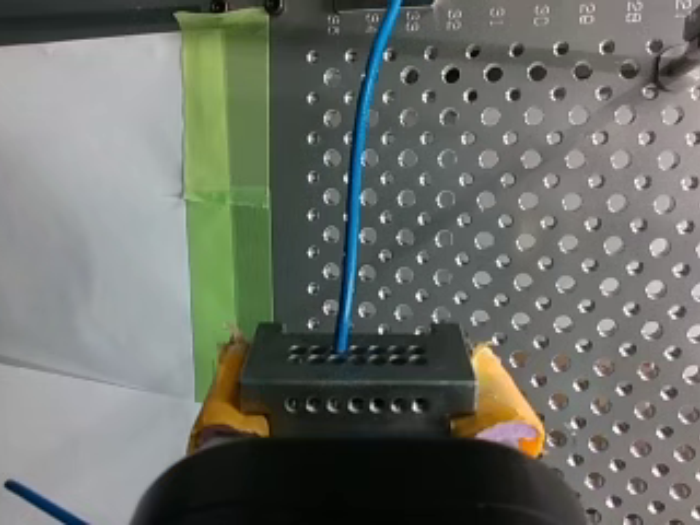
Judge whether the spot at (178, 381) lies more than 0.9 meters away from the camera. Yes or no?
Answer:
No.
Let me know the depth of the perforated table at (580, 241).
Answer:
Estimated at 0.319 meters.
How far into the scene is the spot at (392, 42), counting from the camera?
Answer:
It's roughly 0.328 meters from the lens.
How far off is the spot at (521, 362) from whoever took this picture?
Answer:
Depth: 0.338 meters.
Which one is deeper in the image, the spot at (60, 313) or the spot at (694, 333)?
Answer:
The spot at (60, 313) is the more distant one.
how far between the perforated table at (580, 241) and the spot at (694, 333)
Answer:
Roughly 0.069 meters in a straight line.
